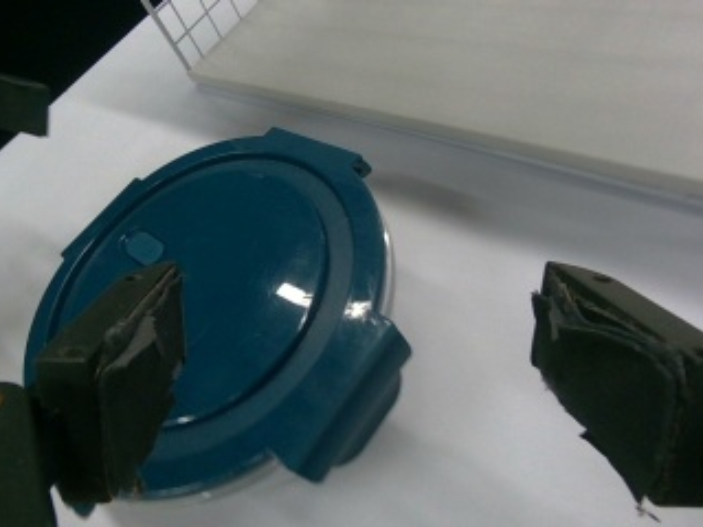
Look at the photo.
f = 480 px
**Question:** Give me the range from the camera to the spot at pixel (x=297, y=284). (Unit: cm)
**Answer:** Around 15.6 cm.

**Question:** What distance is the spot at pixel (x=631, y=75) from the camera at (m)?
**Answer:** Roughly 0.241 m from the viewpoint.

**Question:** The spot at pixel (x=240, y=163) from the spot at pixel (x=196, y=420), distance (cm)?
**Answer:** About 11.0 cm, straight-line.

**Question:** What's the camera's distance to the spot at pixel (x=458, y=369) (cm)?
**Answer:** Around 19.7 cm.

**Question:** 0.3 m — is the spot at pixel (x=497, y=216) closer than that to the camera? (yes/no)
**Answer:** Yes.

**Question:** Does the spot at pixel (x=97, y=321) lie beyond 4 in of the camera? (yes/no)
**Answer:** No.

